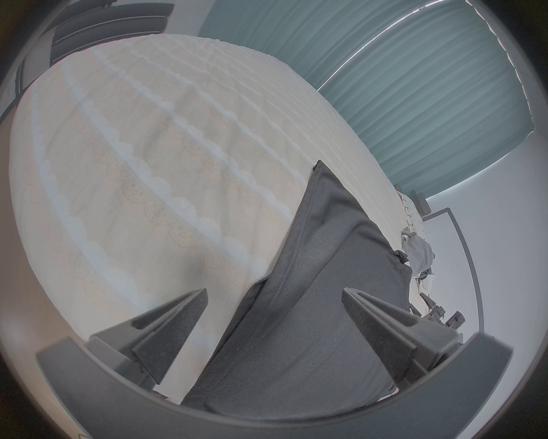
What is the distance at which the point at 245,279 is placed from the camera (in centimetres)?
12.6

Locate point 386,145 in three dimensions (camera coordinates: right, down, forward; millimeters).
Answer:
(1167, -772, 1193)

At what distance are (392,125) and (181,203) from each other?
178.7 centimetres

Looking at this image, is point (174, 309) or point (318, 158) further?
point (318, 158)

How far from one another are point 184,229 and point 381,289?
39.7 centimetres

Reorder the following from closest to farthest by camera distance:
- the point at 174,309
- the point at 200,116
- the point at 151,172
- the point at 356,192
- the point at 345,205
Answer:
the point at 174,309 → the point at 151,172 → the point at 200,116 → the point at 345,205 → the point at 356,192

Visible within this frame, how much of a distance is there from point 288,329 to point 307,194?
0.588 feet

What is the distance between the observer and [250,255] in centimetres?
13.8

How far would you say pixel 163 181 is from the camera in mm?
113

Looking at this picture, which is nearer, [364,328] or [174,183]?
[364,328]

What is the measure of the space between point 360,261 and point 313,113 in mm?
515

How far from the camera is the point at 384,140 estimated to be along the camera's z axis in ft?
3.85

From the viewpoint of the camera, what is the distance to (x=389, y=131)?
1086 millimetres

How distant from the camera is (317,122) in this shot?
0.43 metres

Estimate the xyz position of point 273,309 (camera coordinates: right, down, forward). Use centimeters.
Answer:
(0.0, 8.2, 12.2)

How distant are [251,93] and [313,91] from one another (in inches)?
34.55

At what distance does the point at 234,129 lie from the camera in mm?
187

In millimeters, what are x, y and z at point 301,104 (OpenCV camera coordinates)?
(97, -404, 433)

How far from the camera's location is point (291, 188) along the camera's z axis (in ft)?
0.69

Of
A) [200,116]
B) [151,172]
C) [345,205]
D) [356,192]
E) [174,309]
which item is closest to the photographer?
[174,309]

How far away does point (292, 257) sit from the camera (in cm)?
15.3

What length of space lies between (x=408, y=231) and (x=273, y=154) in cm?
81.6

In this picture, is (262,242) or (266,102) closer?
(262,242)
